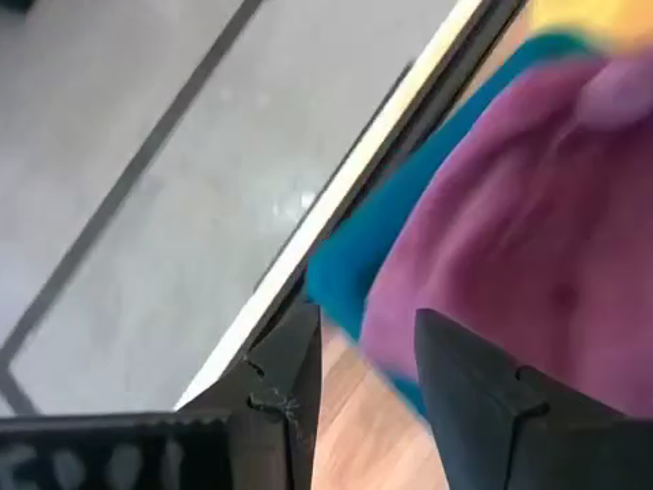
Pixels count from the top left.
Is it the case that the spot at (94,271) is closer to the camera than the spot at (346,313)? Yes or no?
no

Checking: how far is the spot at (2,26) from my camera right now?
6.3 ft

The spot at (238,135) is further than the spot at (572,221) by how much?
3.9 ft

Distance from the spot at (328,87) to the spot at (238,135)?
1.0 ft

